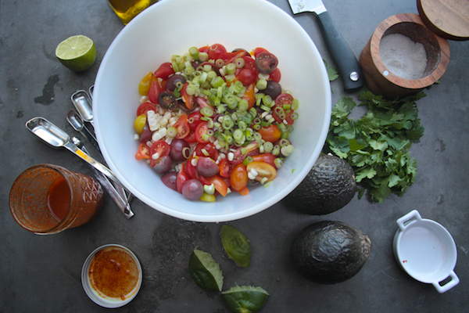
The image puts the white oval dish @ (426, 251) at a depth of 42.5 cm.
The distance from the camera to the cilantro bunch @ (377, 142) comes out to 41.9 cm.
Lengthwise, the lime wedge @ (205, 271) comes in at around 5.7 cm.
The longest side of the measuring spoon @ (64, 142) is approximately 14.7 cm.
The real-world width of the lime wedge @ (205, 271) is close to 3.6 cm.
